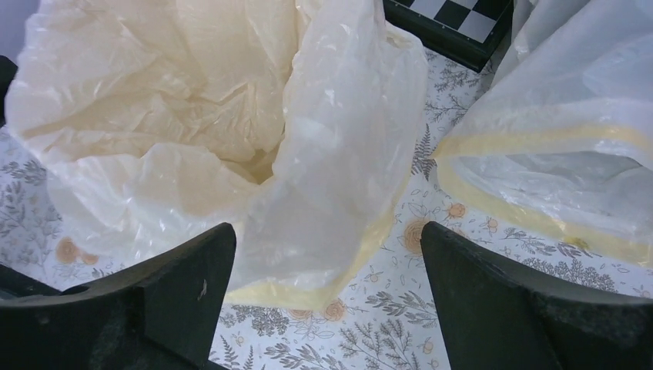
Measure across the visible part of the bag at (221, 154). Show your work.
Physical size ≈ 24.3 cm
Edges: (33, 154), (411, 154)
Size in pixels = 411 − 33 = 378 px
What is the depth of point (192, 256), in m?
0.103
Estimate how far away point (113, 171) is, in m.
0.192
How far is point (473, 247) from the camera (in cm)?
10.9
